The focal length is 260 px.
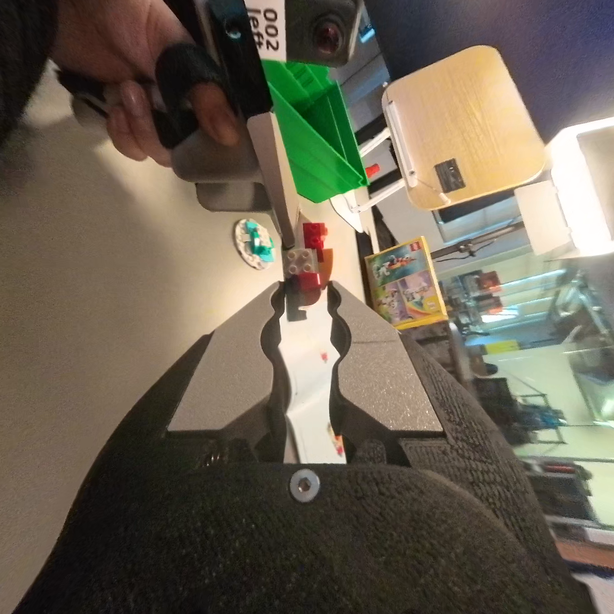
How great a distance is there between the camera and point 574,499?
1.398 m

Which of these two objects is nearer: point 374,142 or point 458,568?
point 458,568

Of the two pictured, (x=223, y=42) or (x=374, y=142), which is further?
(x=374, y=142)

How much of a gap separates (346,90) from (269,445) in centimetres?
311.4

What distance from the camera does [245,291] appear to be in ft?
0.924

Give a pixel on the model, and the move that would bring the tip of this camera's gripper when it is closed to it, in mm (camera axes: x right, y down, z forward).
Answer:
(304, 275), offset (-1, -3, -18)

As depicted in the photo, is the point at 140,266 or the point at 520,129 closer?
the point at 140,266

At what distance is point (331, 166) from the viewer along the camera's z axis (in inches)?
14.84

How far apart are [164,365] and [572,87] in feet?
7.148

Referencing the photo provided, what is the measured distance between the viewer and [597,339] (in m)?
4.432

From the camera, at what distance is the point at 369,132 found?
1582 mm

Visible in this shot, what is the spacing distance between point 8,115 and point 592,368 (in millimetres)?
6832

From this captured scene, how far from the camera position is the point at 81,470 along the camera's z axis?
0.142 m

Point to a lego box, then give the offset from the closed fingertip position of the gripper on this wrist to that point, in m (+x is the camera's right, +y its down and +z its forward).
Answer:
(405, 286), offset (0.221, -0.033, 0.422)

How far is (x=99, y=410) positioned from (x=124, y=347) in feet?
0.131

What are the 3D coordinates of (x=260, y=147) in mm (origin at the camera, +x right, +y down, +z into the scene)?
(-23, -79, 128)

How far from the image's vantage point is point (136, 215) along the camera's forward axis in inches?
8.10

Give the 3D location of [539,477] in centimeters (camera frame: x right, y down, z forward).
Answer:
(137.8, 101.1, 152.4)

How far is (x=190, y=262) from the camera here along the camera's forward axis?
0.235m
